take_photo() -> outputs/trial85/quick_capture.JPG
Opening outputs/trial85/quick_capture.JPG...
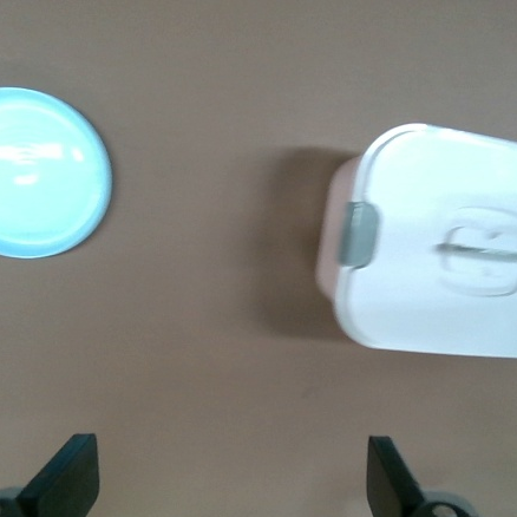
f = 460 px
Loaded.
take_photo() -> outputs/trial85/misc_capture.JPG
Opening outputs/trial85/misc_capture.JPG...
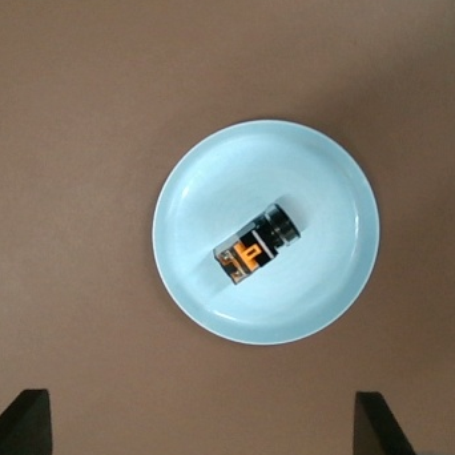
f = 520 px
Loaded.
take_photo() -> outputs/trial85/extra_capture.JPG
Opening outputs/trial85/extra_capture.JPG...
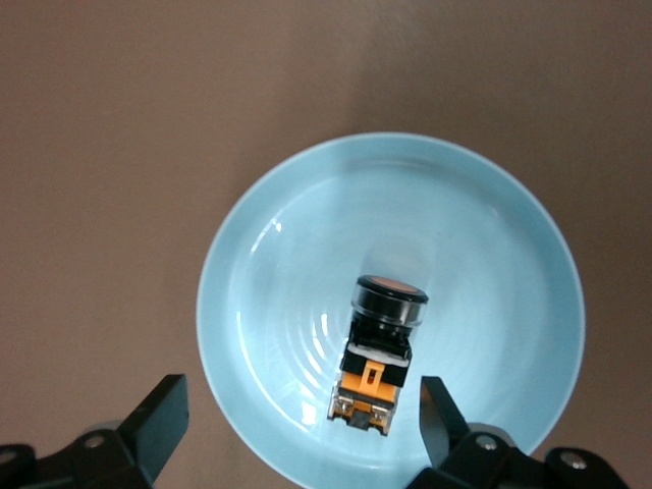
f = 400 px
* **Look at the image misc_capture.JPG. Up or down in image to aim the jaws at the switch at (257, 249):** up
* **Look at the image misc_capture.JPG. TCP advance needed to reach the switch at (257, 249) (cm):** 24.3
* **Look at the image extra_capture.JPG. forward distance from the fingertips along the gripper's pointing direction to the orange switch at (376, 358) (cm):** 0.9
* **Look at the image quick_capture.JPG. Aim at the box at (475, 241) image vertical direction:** up
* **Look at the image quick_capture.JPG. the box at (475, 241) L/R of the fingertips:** right
